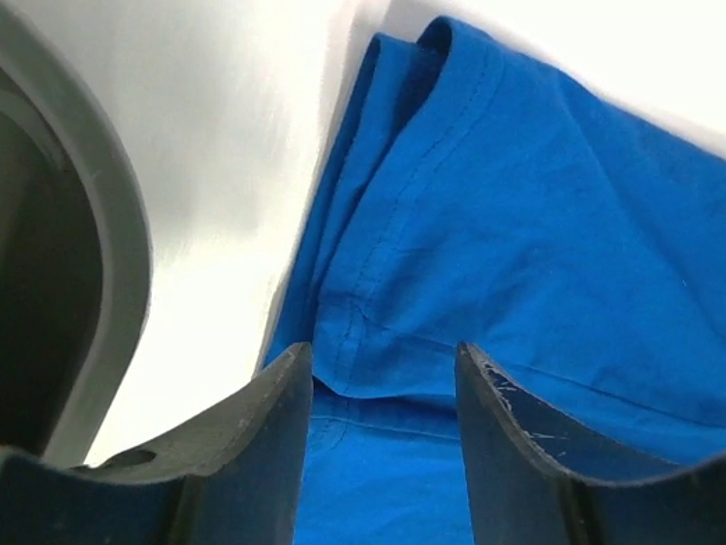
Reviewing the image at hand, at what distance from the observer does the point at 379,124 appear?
162 millimetres

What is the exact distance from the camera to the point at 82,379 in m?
0.119

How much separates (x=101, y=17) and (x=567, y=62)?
0.140 metres

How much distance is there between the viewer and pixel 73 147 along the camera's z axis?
10.2cm

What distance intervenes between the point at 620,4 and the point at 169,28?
0.140 meters

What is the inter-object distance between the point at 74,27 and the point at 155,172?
0.135 ft

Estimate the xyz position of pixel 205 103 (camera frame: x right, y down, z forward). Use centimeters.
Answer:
(-4.5, -4.9, 15.8)

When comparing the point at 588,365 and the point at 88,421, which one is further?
the point at 588,365

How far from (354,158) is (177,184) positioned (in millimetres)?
54

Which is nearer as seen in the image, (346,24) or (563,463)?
(563,463)

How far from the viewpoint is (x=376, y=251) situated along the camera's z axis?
0.177 meters

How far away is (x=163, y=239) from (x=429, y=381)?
0.099 meters

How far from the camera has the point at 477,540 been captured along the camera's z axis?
4.49 inches

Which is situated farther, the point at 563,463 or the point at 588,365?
the point at 588,365

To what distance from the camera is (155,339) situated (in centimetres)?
18.0

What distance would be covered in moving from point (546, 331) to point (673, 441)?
0.337 ft

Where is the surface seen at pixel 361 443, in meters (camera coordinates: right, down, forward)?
(-0.001, 0.062, 0.194)

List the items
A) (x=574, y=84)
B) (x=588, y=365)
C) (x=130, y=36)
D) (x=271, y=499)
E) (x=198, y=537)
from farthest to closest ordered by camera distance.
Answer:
(x=588, y=365) > (x=574, y=84) > (x=130, y=36) > (x=271, y=499) > (x=198, y=537)

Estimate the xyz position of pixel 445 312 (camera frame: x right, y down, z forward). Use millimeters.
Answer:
(29, 14, 187)

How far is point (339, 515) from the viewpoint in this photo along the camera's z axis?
0.682ft

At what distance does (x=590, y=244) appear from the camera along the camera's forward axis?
194mm

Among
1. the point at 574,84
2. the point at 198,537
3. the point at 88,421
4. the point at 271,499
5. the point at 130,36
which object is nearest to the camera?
the point at 198,537

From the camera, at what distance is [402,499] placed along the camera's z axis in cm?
21.6
